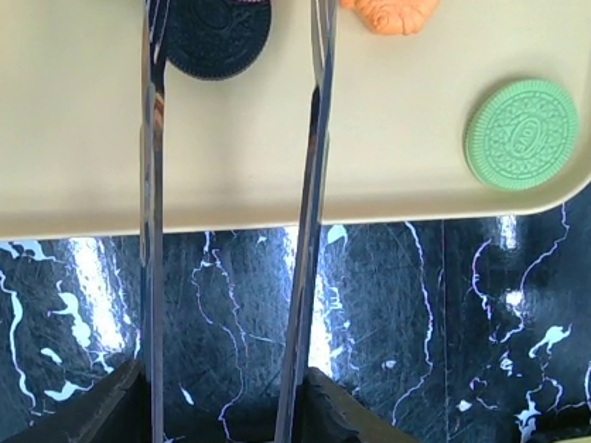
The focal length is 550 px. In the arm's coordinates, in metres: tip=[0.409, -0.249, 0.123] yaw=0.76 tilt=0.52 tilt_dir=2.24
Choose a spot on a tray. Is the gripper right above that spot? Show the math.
Tray: pixel (28, 154)
Where the gripper would land: (213, 262)
Error right in the picture: about -0.078 m
Error up in the picture: about 0.047 m
Picture right, in the arm's axes = (cos(yaw), sin(yaw)) = (cos(0.76), sin(0.76)) = (0.725, 0.689)
Picture up, in the arm's axes = (-sin(yaw), cos(yaw)) = (-0.689, 0.725)
Move = error right * picture right + error up * picture up = -0.078 * (0.725, 0.689) + 0.047 * (-0.689, 0.725) = (-0.089, -0.020) m
Target = tip + move = (0.409, -0.249) + (-0.089, -0.020) = (0.320, -0.269) m
Length of the move = sqrt((-0.089)^2 + (-0.020)^2) = 0.091 m
Lined up (within 0.02 m)? 0.091 >= 0.02, so no
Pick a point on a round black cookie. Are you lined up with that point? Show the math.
Round black cookie: pixel (218, 34)
Where the gripper would land: (213, 262)
Error right in the picture: about 0.000 m
Error up in the picture: about 0.093 m
Picture right, in the arm's axes = (cos(yaw), sin(yaw)) = (cos(0.76), sin(0.76)) = (0.725, 0.689)
Picture up, in the arm's axes = (-sin(yaw), cos(yaw)) = (-0.689, 0.725)
Move = error right * picture right + error up * picture up = 0.000 * (0.725, 0.689) + 0.093 * (-0.689, 0.725) = (-0.064, 0.067) m
Target = tip + move = (0.409, -0.249) + (-0.064, 0.067) = (0.345, -0.182) m
Length of the move = sqrt((-0.064)^2 + 0.067^2) = 0.093 m
Lined up (within 0.02 m)? 0.093 >= 0.02, so no
